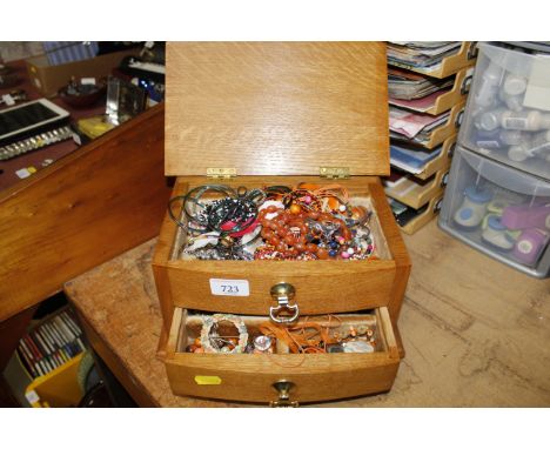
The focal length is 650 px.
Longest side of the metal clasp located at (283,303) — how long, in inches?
About 1.7 in.

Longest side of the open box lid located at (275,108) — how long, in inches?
About 10.6 in.

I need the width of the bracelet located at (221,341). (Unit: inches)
About 2.1 in.

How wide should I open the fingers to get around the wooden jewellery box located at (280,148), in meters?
I'd say 0.273 m.

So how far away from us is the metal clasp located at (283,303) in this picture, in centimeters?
It's about 68.7 cm away.

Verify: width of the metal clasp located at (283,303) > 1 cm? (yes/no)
yes

